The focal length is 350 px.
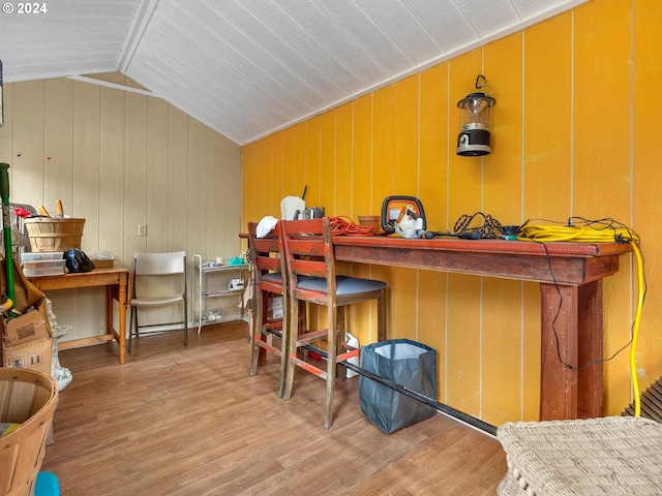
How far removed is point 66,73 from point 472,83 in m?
3.10

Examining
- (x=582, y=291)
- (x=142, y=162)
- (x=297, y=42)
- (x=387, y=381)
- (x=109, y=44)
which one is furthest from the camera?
(x=142, y=162)

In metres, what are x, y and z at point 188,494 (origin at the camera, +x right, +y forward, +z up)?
(-0.52, 1.27, -0.91)

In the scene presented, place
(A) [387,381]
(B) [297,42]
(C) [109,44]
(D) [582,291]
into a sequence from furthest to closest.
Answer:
1. (C) [109,44]
2. (B) [297,42]
3. (A) [387,381]
4. (D) [582,291]

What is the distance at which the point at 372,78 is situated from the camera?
2.14m

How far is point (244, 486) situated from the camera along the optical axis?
4.32 feet

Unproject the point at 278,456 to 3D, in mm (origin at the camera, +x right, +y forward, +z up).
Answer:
(-224, 1487, -895)

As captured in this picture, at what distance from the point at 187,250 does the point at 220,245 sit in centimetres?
35

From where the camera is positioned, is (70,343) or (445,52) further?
(70,343)

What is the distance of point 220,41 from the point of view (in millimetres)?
2229

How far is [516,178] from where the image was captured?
155 cm

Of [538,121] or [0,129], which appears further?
[0,129]

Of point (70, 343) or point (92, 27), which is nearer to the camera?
point (92, 27)

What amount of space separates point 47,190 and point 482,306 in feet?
10.8

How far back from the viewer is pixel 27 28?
2018 mm

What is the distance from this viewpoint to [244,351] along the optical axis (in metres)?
2.78

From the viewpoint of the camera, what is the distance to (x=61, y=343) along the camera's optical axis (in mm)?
2676

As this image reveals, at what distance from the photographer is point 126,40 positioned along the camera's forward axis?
2.55 m

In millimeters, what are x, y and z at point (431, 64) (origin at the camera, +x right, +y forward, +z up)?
(537, 1845, 978)

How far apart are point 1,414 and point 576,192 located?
6.08 ft

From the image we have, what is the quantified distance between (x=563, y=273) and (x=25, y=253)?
283 centimetres

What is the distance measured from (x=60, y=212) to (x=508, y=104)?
285 centimetres

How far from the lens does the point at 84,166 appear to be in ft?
9.60
